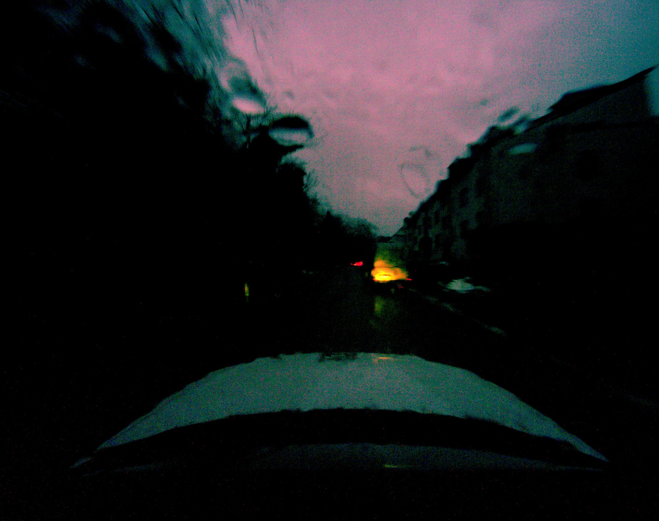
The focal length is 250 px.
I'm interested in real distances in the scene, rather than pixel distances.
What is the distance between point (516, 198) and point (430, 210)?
1522 cm

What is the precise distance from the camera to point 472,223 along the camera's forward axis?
19.7 meters

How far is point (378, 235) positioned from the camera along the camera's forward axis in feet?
42.8

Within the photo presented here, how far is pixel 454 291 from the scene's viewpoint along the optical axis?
11851mm

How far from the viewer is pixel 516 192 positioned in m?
16.7

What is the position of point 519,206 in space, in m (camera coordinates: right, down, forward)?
(12.47, -3.48, 16.59)

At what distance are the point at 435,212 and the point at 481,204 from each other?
12.4 meters

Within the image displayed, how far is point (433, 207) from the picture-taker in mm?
30069

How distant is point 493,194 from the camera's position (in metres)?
16.9

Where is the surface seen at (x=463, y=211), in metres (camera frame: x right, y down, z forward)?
(11.28, -4.12, 21.48)

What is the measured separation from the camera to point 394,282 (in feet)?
42.0

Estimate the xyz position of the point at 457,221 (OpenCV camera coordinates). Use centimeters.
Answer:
(1146, -343, 2300)

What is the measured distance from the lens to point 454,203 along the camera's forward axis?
77.3 feet

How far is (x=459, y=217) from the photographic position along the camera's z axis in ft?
73.7

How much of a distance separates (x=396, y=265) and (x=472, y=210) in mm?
11172
